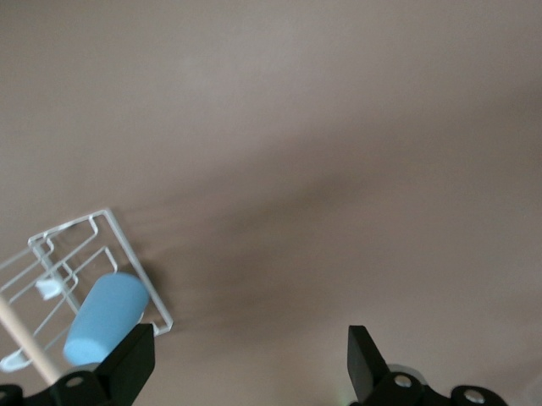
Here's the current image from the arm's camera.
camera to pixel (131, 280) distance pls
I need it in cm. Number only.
49.8

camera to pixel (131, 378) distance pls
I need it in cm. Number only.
12.7

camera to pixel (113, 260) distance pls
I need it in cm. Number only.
52.2

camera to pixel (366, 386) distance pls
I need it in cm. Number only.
12.0

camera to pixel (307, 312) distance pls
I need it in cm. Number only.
56.9

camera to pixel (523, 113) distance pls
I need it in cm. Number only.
48.0

